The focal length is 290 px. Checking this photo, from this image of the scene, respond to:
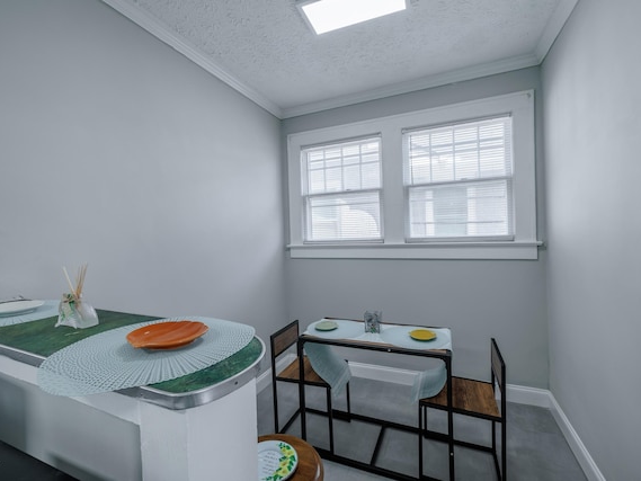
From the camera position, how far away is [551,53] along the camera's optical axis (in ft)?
6.93

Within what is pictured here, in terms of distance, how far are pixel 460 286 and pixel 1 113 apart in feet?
10.1

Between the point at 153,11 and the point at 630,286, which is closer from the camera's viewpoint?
the point at 630,286

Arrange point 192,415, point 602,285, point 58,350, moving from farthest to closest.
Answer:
point 602,285 → point 58,350 → point 192,415

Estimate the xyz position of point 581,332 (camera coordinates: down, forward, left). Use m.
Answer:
(0.56, 1.77, -1.57)

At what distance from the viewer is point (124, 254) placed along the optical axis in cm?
169

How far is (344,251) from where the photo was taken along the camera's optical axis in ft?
9.78

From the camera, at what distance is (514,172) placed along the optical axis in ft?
7.97

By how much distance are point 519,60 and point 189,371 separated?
121 inches

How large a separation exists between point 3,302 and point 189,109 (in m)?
1.59

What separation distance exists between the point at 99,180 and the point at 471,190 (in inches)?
107

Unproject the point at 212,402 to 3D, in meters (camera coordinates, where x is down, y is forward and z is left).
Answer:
(0.28, 0.50, 0.18)

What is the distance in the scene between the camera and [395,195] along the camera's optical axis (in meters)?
2.80

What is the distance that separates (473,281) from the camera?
8.39 ft

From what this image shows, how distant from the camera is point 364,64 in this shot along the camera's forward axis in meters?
2.39

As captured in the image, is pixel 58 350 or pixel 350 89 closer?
pixel 58 350

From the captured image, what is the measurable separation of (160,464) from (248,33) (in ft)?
7.66

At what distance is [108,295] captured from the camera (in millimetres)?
1609

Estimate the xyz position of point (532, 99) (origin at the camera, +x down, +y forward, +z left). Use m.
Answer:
(-1.13, 2.35, -1.70)

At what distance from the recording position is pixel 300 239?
3.21 metres

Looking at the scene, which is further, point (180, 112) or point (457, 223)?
point (457, 223)

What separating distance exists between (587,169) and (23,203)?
112 inches

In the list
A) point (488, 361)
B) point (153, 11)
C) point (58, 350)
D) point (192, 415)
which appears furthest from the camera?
point (488, 361)
